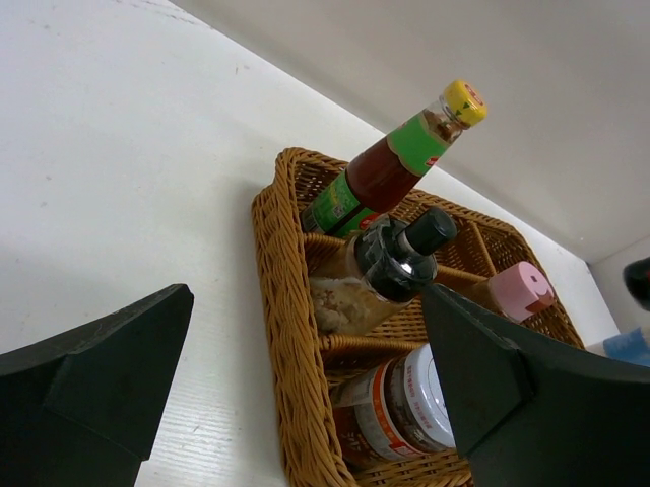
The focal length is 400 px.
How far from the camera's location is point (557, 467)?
70 millimetres

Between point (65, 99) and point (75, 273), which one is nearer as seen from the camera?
point (75, 273)

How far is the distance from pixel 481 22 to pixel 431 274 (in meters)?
0.43

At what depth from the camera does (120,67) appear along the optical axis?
0.38 meters

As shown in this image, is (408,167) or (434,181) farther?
(434,181)

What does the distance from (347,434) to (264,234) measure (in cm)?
17.0

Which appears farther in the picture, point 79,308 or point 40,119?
point 40,119

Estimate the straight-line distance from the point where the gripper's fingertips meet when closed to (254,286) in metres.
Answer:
0.19

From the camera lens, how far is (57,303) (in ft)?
0.79

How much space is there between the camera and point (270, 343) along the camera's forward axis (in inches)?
11.87

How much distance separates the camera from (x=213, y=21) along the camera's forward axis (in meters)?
0.53

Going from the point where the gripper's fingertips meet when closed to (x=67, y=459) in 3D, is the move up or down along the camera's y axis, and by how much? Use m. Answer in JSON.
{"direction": "down", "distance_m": 0.026}

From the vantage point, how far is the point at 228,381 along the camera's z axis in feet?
0.90

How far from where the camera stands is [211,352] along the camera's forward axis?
279mm

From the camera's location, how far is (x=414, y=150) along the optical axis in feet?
0.93

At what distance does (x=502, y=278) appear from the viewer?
37.0 cm

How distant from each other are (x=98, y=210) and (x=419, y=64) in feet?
1.59

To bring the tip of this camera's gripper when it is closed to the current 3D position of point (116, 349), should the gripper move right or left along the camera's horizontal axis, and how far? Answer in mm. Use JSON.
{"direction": "left", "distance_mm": 45}

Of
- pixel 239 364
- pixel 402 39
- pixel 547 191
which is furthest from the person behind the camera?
pixel 547 191

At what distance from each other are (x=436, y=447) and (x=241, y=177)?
288mm

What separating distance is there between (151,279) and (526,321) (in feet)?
1.50

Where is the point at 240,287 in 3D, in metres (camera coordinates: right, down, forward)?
(-0.063, 0.031, 0.322)

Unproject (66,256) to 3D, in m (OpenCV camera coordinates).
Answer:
(-0.167, 0.005, 0.261)

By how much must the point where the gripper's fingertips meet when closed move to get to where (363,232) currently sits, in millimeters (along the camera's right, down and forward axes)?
(37, -28, 128)

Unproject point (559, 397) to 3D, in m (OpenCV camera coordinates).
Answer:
(0.041, 0.025, 0.066)

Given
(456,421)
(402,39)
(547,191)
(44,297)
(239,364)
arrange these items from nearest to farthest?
(456,421) < (44,297) < (239,364) < (402,39) < (547,191)

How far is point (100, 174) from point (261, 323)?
0.17 metres
